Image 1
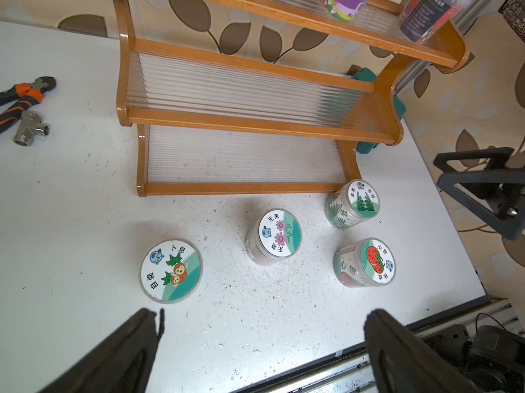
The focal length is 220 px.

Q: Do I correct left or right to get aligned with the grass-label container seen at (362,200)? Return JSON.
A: {"result": "right"}
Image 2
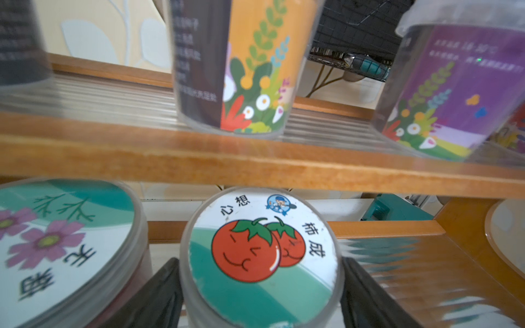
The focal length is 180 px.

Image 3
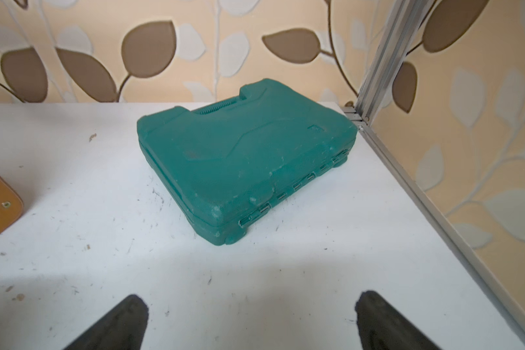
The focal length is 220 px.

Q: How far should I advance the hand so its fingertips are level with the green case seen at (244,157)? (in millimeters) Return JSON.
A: {"result_mm": 160}
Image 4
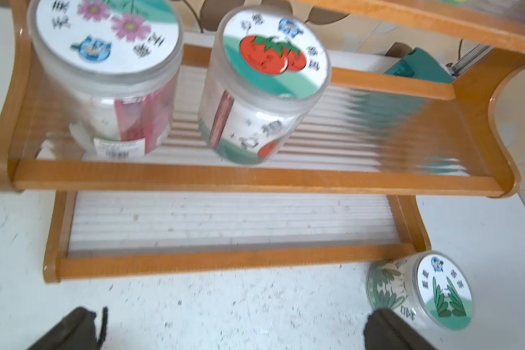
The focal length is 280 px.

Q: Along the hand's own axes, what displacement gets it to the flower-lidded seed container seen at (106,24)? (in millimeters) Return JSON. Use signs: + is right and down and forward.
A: {"right_mm": -73, "down_mm": -81, "forward_mm": 115}
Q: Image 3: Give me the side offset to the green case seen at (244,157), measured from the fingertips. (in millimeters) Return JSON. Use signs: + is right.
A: {"right_mm": -5}
